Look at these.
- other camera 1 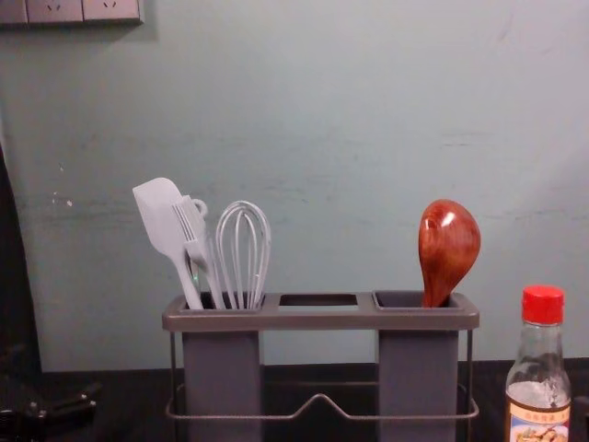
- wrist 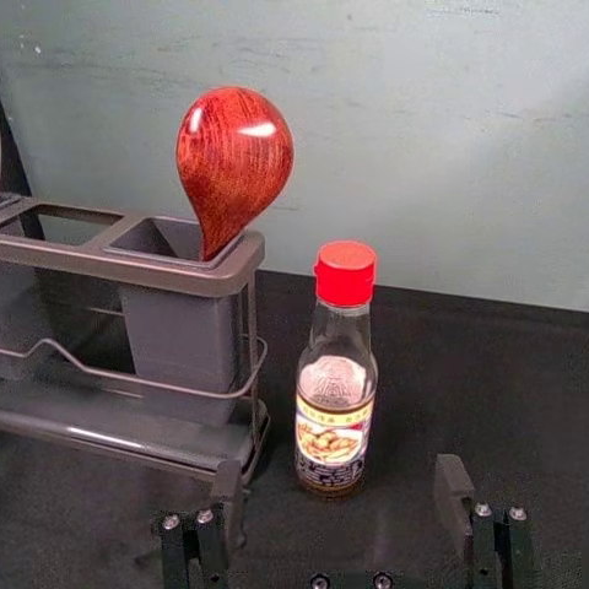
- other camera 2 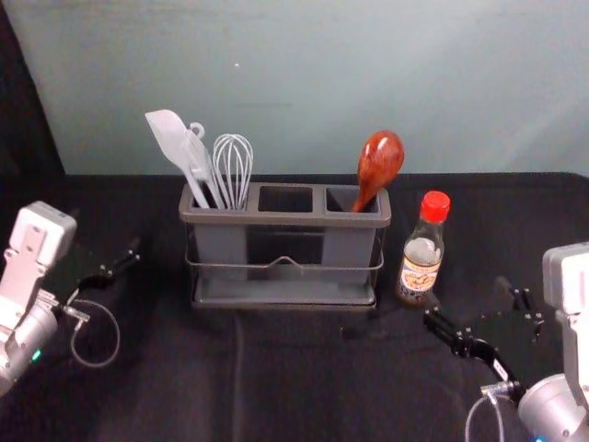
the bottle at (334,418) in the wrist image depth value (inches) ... 10.5
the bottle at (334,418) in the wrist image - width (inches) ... 1.7
